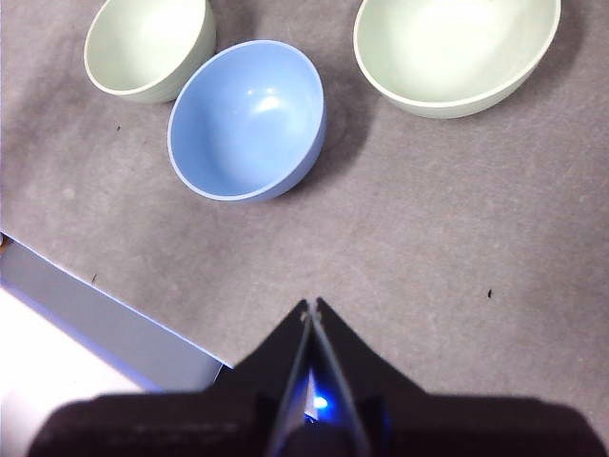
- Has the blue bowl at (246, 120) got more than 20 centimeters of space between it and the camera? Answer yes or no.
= yes
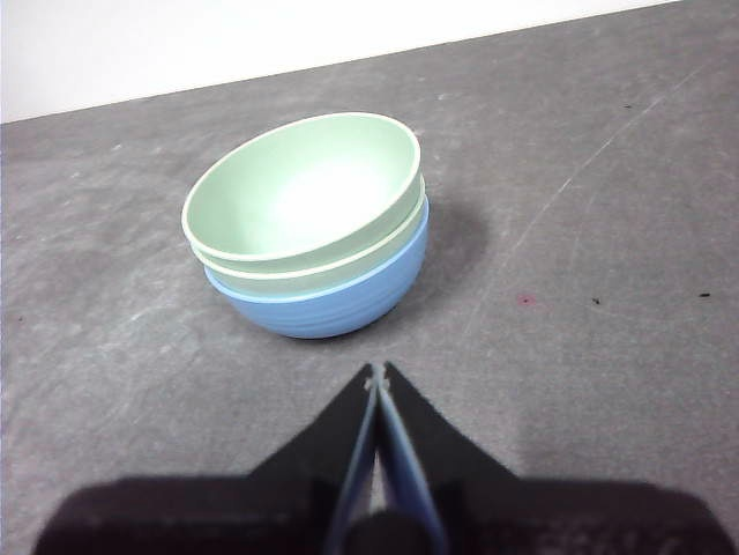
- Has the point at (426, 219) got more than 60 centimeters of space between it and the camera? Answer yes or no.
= no
